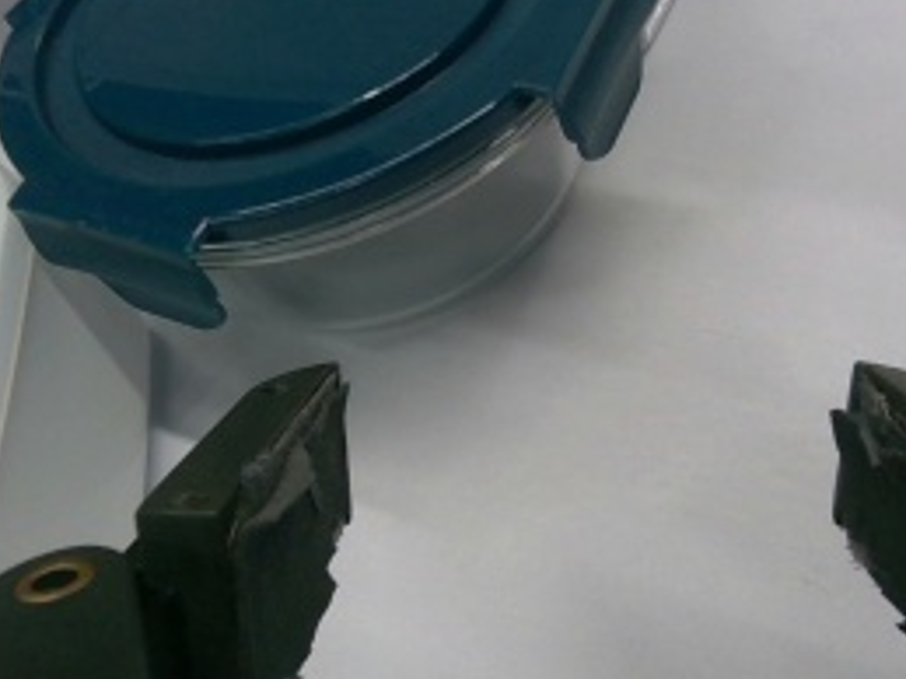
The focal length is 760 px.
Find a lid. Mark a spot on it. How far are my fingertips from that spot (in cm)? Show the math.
Where the fingertips would meet: at (590, 414), depth: about 11.2 cm
Lid: at (246, 89), depth: about 15.7 cm
Forward = object depth - fingertip depth = 15.7 - 11.2 = 4.5 cm
Right of the fingertips: about -6.8 cm
Down from the fingertips: about -6.5 cm
Distance = sqrt(forward^2 + right^2 + down^2) = sqrt(4.5^2 + (-6.8)^2 + (-6.5)^2) = 10.4 cm
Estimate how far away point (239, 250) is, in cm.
14.4
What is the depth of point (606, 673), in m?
0.155
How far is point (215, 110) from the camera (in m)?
0.156
